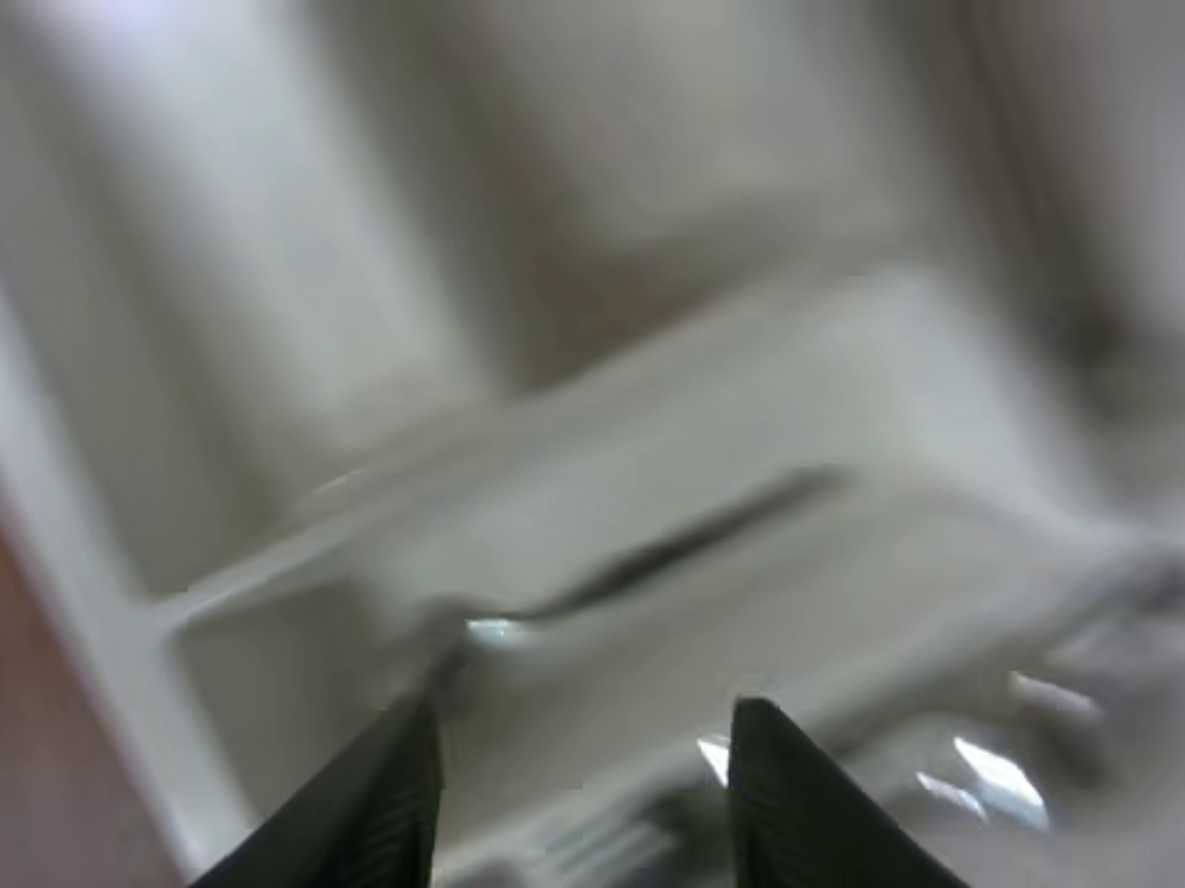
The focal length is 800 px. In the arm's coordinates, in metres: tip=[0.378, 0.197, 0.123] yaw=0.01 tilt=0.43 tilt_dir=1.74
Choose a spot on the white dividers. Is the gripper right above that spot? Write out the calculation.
White dividers: at (534, 531)
Spot straight below the gripper: (610, 563)
Gap right in the image ≈ -0.021 m
Gap up in the image ≈ 0.008 m
Image right, in the arm's axes = (cos(yaw), sin(yaw)) = (cos(0.01), sin(0.01)) = (1.000, 0.010)
Image up, in the arm's axes = (-sin(yaw), cos(yaw)) = (-0.010, 1.000)
Move = gap right · image right + gap up · image up = -0.021 · (1.000, 0.010) + 0.008 · (-0.010, 1.000) = (-0.021, 0.008) m
Target = tip + move = (0.378, 0.197) + (-0.021, 0.008) = (0.357, 0.205) m
Length of the move = √((-0.021)² + 0.008²) = 0.022 m
Lined up (within 0.02 m)? 0.022 ≥ 0.02, so no
